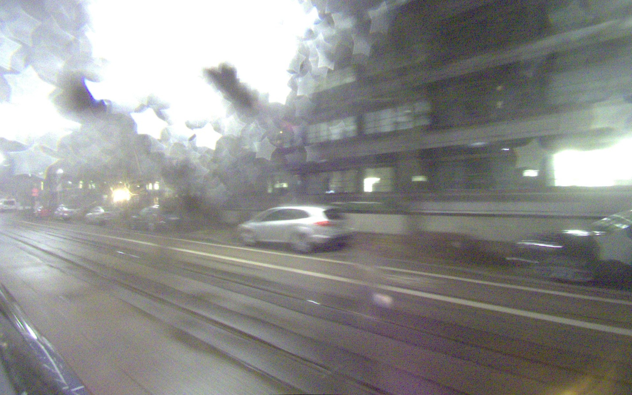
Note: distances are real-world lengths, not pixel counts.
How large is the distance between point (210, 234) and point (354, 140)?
13469 millimetres

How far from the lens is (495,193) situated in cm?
1913

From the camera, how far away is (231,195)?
1325 inches

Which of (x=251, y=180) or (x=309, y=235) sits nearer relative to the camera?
(x=309, y=235)

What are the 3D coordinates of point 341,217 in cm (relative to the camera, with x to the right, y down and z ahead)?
(97, 64, 1038)

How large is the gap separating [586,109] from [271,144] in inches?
996

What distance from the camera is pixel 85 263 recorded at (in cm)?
846

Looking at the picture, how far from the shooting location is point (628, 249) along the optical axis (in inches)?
221

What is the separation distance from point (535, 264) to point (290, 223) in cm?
670

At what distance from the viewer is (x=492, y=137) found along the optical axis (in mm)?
19189

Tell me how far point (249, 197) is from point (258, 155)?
408 centimetres

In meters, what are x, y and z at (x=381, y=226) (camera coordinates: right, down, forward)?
(3.02, 1.26, 14.12)

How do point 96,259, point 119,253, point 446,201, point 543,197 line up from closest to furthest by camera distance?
point 96,259
point 119,253
point 543,197
point 446,201

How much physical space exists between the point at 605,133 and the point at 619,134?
1643mm

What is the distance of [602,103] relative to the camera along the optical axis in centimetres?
1550

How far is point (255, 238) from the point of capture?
11815mm

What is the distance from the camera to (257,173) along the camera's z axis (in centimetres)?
3375

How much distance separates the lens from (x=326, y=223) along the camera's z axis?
999 centimetres

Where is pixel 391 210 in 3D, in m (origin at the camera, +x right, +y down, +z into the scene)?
(3.57, 0.62, 14.63)

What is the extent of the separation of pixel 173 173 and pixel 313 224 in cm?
3772

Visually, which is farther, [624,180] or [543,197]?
[543,197]

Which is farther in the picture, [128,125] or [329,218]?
[128,125]

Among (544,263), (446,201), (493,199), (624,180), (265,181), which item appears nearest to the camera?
(544,263)
